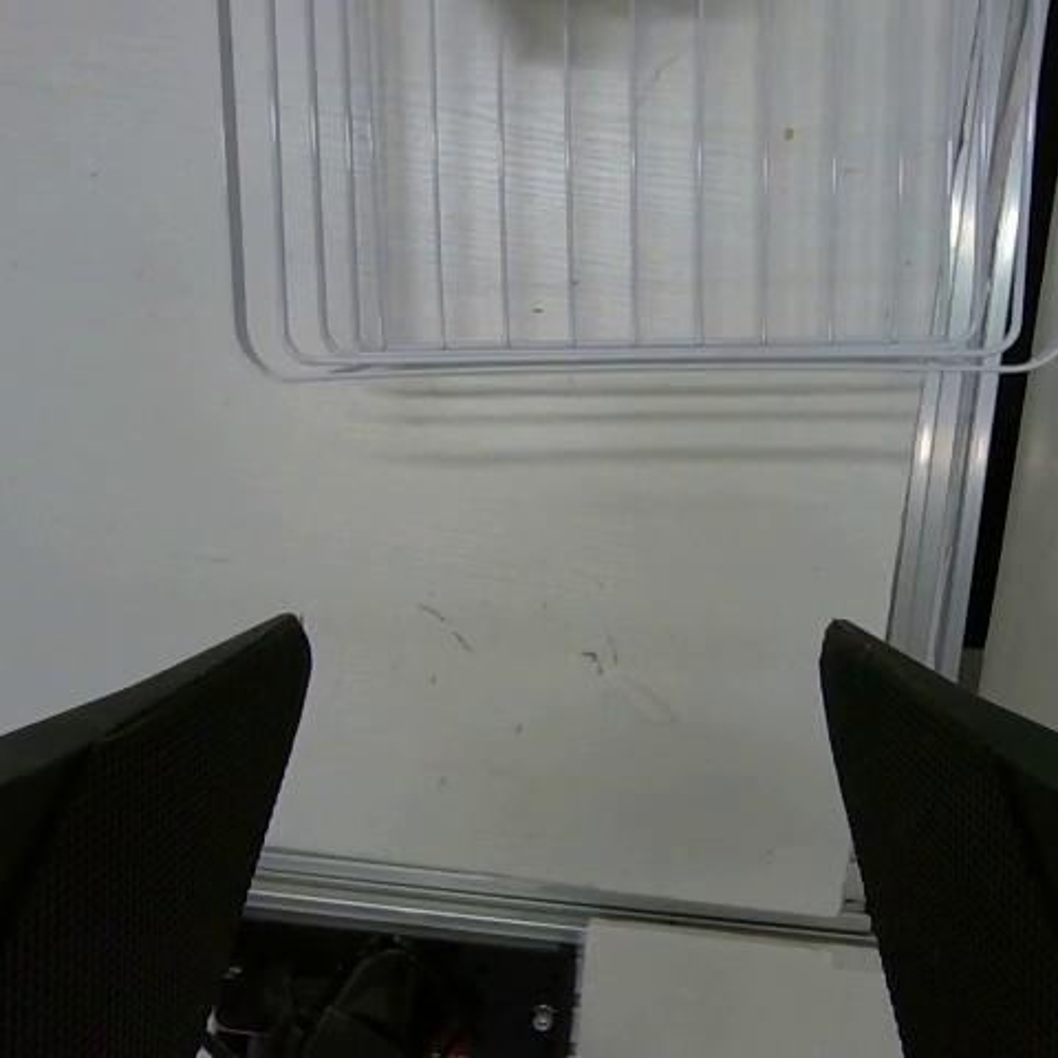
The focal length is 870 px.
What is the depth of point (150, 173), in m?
0.426
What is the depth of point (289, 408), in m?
0.439
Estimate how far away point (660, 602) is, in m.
0.442
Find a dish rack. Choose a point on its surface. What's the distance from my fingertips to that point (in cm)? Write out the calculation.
Where the fingertips would meet: pixel (563, 638), depth ≈ 14.9 cm
Dish rack: pixel (479, 186), depth ≈ 41.8 cm
Ahead = object depth - fingertip depth = 41.8 - 14.9 = 26.9 cm
Right of the fingertips ≈ -5.2 cm
Down from the fingertips ≈ -19.0 cm
Distance = √(ahead² + right² + down²) = √(26.9² + (-5.2)² + (-19.0)²) = 33.3 cm
